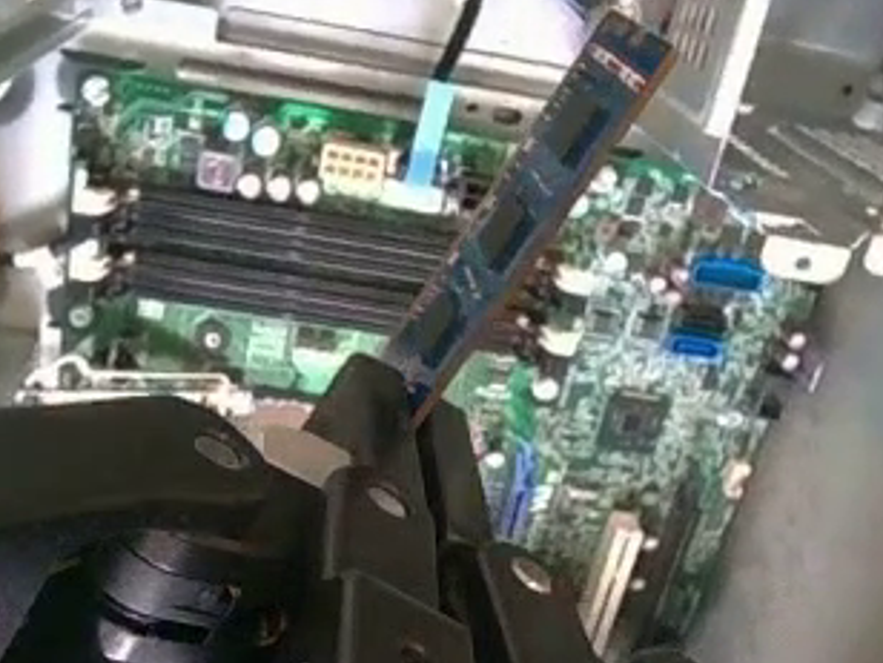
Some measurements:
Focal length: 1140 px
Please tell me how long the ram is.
0.051 meters

